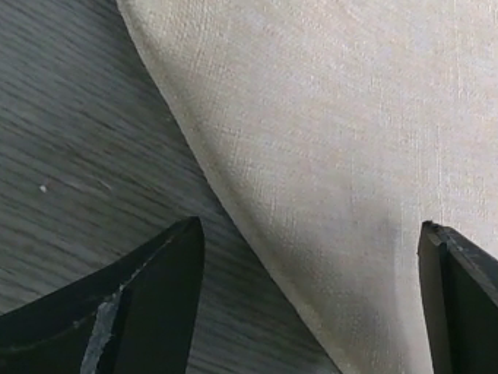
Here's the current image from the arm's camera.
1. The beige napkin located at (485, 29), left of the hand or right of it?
Right
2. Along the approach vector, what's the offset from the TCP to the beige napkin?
9.0cm
